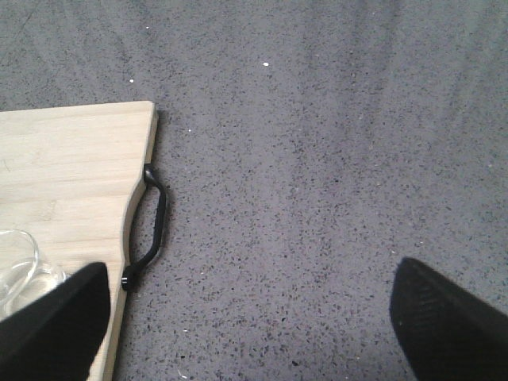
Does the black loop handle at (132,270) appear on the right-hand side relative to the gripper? no
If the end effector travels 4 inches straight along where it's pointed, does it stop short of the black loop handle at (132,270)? yes
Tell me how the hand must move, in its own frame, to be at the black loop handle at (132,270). left: 3.4 inches, then down: 3.4 inches, then forward: 5.6 inches
